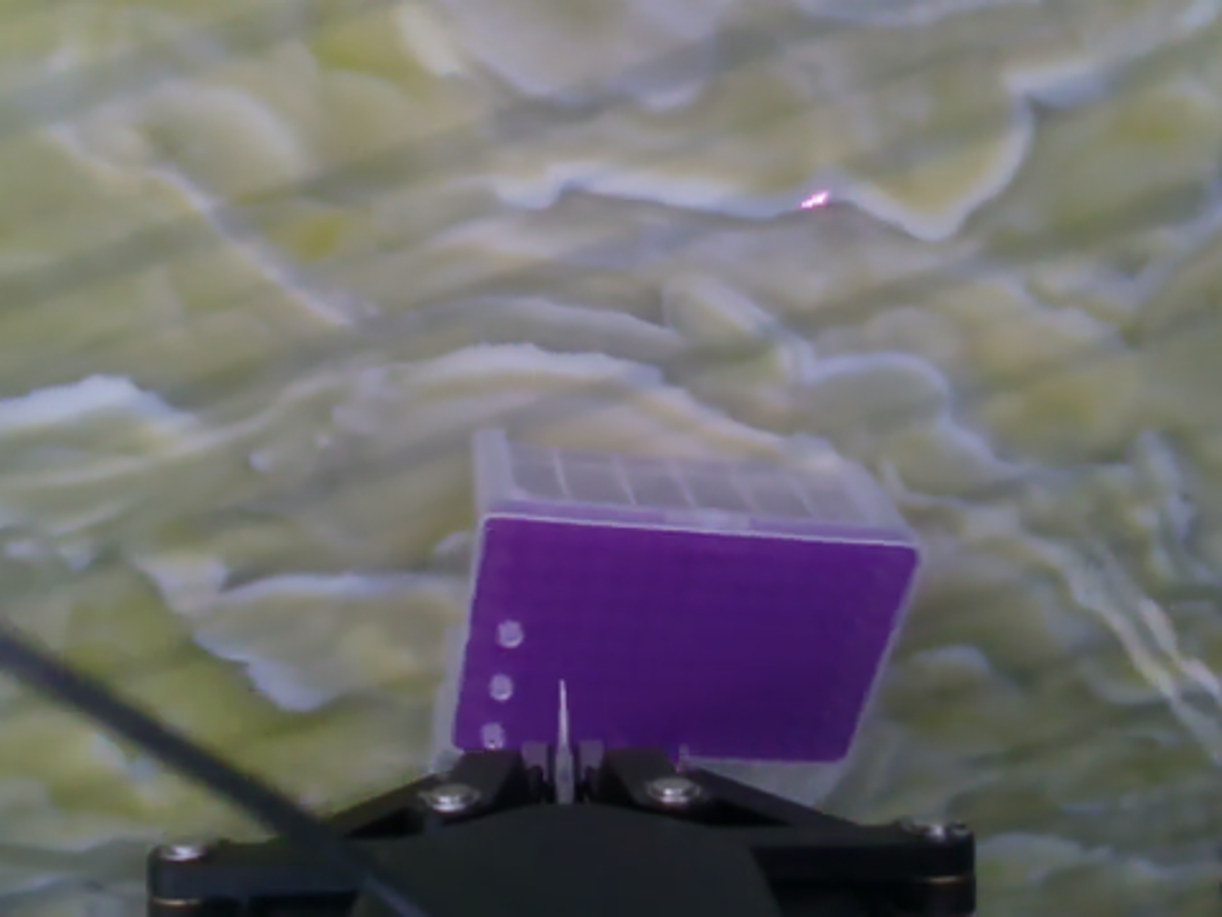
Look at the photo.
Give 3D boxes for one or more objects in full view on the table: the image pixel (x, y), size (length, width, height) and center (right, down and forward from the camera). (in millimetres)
- purple pipette tip box: [700, 610], [118, 80, 46], [15, 40, 337] mm

